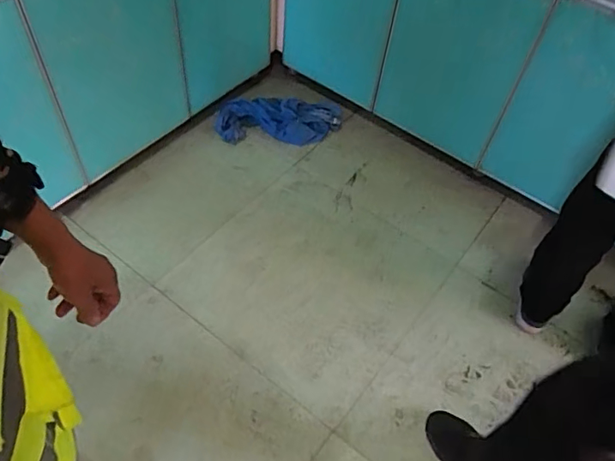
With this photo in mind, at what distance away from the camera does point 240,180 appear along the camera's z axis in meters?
1.754

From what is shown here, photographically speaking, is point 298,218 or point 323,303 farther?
point 298,218

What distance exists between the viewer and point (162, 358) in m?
1.289

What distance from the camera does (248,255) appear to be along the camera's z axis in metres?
1.514

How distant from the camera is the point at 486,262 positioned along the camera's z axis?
5.153 ft

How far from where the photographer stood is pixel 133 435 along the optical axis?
1.156 m

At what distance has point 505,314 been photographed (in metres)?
1.452

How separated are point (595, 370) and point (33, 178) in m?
0.854

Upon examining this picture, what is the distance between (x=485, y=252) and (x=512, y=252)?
0.081 m

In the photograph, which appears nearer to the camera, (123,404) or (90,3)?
(123,404)

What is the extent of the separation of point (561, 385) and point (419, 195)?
0.887m

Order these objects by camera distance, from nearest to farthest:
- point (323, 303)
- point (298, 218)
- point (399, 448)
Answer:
point (399, 448), point (323, 303), point (298, 218)

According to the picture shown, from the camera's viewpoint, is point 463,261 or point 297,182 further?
point 297,182

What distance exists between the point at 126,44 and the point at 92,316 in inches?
45.48

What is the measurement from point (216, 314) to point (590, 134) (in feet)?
3.668

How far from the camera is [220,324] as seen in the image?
1.357 meters

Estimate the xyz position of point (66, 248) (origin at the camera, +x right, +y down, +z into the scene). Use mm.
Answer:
(-254, 19, 552)

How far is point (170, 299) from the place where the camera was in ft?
4.514

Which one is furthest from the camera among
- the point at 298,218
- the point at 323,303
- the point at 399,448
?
the point at 298,218

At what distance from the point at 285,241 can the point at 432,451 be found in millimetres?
682

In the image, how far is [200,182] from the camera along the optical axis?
1734 millimetres

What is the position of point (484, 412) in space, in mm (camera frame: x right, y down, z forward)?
(430, 444, 1278)

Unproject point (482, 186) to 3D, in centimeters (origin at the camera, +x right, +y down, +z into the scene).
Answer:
(57.5, -14.5, 172.6)
